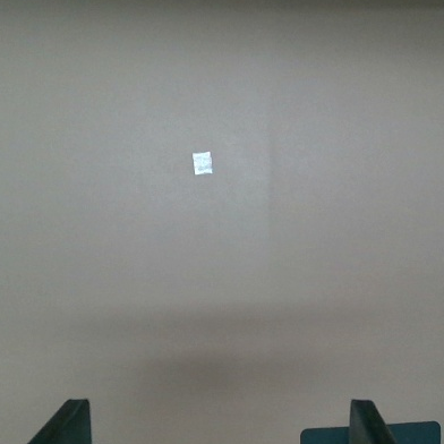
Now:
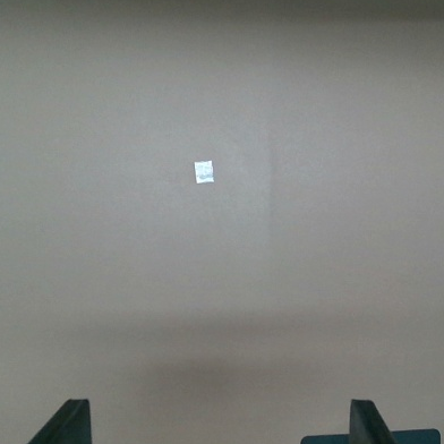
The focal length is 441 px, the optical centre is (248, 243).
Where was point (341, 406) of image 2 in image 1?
[341, 399]
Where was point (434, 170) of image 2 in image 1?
[435, 161]
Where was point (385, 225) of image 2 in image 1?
[386, 217]
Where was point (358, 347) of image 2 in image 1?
[358, 339]
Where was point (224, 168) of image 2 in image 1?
[223, 159]
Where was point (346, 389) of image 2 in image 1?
[345, 382]
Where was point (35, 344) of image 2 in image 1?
[33, 338]
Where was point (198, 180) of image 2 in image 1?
[197, 172]
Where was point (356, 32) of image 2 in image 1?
[356, 20]
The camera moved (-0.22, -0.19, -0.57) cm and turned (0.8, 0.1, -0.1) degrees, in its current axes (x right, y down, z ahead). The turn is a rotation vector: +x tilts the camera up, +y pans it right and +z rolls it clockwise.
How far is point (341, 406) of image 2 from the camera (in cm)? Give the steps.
In image 1: (341, 399)
Lens distortion: small
With the camera's turn undone = (341, 399) rotated by (-0.8, -0.1, 0.1) degrees = (340, 406)
Disparity in x = 340 - 341 = -1 px, too small to triangulate
Estimated depth ~ 63.3 cm
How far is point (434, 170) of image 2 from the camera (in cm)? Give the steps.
In image 1: (435, 161)
Lens distortion: small
With the camera's turn undone = (435, 161) rotated by (-0.8, -0.1, 0.1) degrees = (434, 168)
Disparity in y = 168 - 170 = -2 px, too small to triangulate
Estimated depth ~ 62.5 cm
